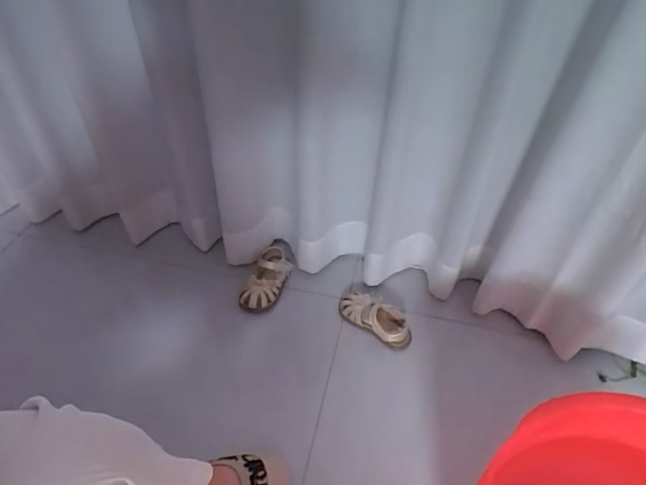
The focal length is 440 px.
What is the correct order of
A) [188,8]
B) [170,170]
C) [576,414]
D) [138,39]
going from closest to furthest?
[576,414], [188,8], [138,39], [170,170]

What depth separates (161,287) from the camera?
0.943 m

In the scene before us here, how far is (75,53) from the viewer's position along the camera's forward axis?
0.685 metres

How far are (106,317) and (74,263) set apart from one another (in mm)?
142

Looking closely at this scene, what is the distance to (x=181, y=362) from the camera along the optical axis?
2.990ft

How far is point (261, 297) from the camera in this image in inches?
33.64

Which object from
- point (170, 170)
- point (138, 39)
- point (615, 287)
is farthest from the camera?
point (170, 170)

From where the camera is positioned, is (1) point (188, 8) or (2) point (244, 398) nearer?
(1) point (188, 8)

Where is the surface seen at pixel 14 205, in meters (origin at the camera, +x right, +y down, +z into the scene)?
(-0.691, -0.082, 0.978)

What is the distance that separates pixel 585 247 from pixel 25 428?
0.802 meters

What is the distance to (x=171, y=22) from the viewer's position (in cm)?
58.6

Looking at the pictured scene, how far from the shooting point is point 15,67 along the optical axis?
734 millimetres

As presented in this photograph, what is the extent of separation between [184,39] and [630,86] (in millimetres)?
618

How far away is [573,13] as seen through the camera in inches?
23.83

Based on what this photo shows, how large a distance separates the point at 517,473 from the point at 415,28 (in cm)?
60.5

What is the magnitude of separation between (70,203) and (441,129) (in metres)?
0.790

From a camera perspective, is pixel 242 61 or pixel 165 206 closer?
pixel 242 61

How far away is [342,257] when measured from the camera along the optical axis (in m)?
0.966

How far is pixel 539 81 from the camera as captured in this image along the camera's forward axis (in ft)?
2.218

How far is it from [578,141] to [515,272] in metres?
0.268

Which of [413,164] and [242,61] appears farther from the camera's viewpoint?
[413,164]

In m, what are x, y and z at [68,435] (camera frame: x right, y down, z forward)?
(-0.166, 0.126, 0.286)

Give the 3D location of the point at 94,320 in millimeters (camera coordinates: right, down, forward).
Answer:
(-506, 173, 969)
